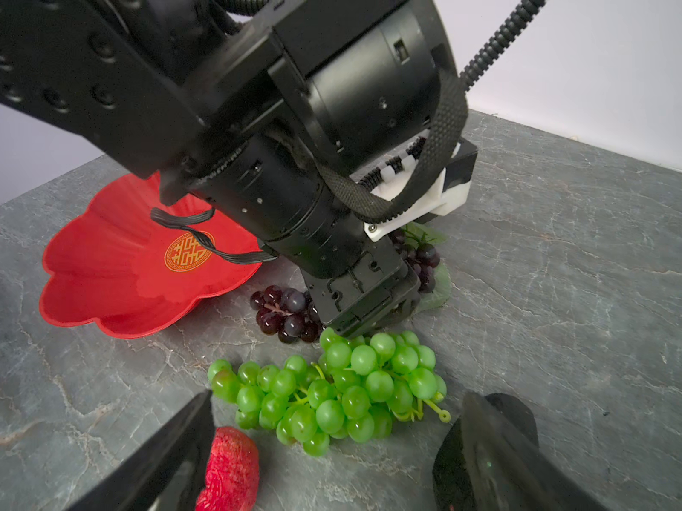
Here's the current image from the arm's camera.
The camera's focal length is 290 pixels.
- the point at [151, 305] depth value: 29.4 centimetres
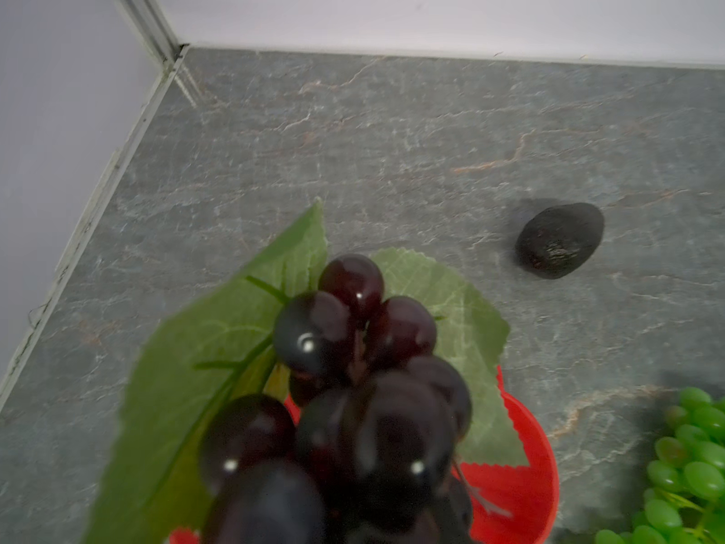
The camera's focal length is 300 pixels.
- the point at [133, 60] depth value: 44.9 centimetres
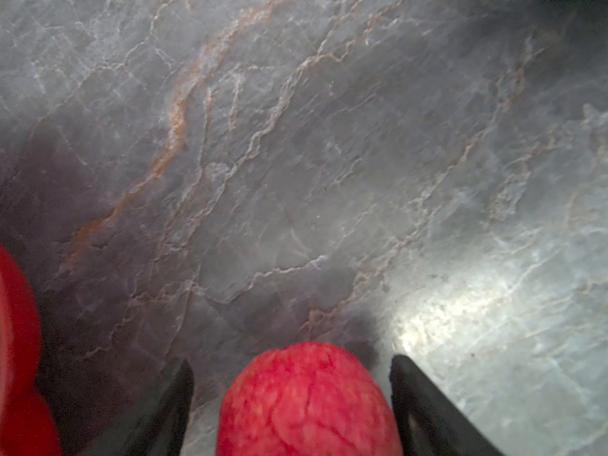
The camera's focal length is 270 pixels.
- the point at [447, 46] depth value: 11.0 centimetres
